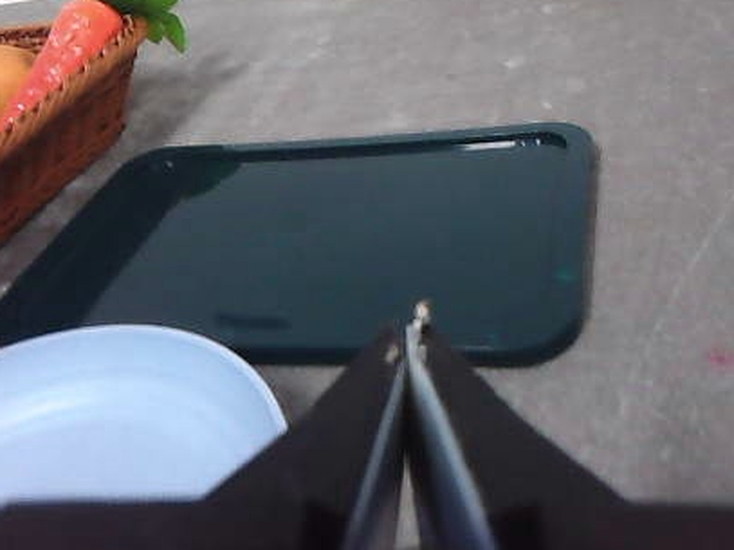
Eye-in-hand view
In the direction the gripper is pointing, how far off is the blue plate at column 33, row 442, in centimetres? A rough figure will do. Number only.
14
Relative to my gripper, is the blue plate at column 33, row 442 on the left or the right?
left
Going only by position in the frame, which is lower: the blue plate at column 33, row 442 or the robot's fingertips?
the blue plate at column 33, row 442
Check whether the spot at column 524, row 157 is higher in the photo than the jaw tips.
yes
